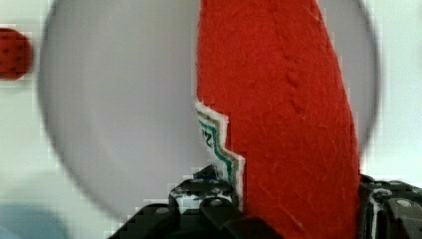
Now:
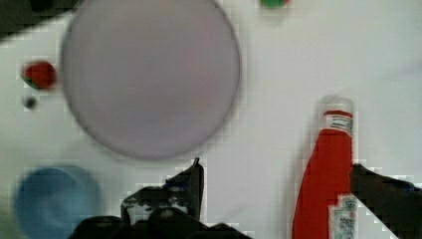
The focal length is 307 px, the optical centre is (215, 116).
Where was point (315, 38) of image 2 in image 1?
out of view
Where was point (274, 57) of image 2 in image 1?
out of view
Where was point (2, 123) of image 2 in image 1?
out of view
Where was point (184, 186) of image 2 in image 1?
on the gripper
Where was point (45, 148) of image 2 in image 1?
out of view
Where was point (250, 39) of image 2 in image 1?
out of view
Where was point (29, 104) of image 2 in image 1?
out of view
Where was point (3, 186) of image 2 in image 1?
out of view
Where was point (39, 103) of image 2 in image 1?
out of view
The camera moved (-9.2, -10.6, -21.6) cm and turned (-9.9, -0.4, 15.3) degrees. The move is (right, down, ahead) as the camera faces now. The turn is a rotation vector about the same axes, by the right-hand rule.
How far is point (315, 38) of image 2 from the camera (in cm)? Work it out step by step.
In image 1: out of view, so can't triangulate
Depth by eye ≈ 40.3 cm
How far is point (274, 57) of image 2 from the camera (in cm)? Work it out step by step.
In image 1: out of view, so can't triangulate
Depth by eye ≈ 40.2 cm
